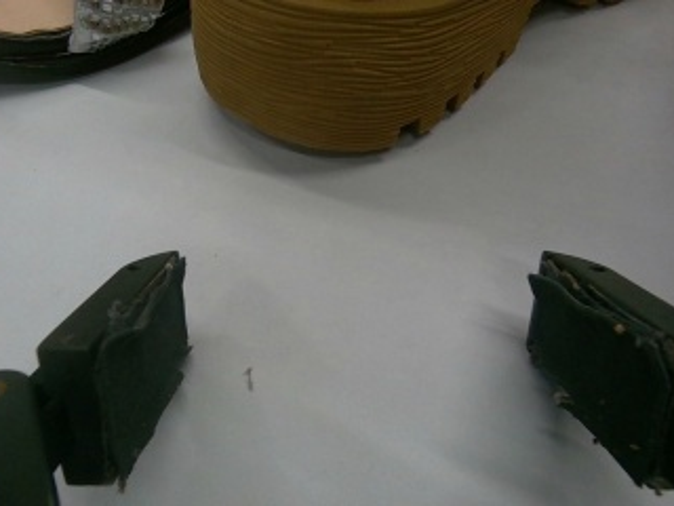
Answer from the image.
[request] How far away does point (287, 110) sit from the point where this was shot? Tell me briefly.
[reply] Point (287, 110) has a depth from the camera of 124 mm.
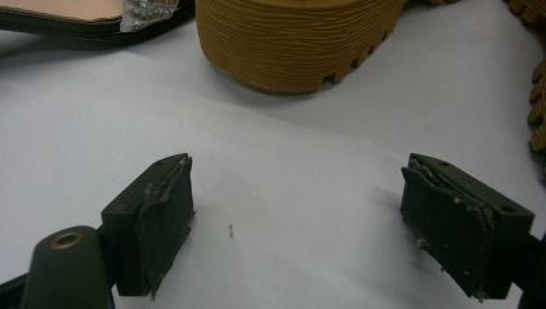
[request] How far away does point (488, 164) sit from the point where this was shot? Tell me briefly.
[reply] Point (488, 164) has a depth from the camera of 117 mm.
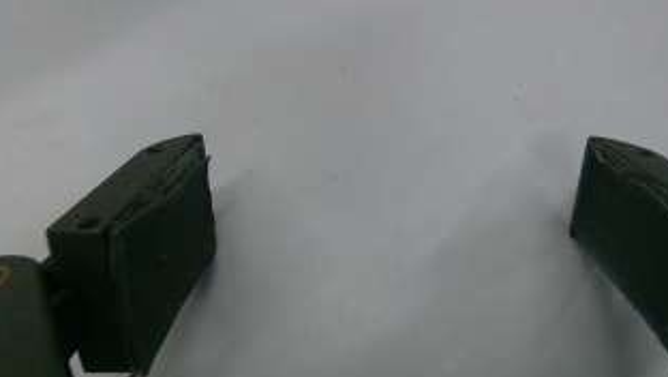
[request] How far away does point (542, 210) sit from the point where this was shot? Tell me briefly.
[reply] Point (542, 210) has a depth from the camera of 103 mm.
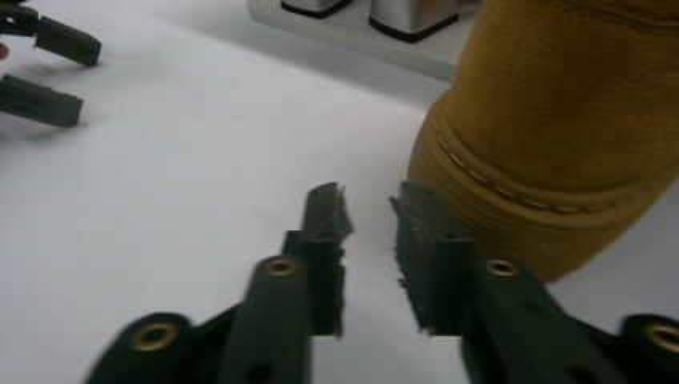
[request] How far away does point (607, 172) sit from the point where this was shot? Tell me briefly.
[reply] Point (607, 172) has a depth from the camera of 100 mm.
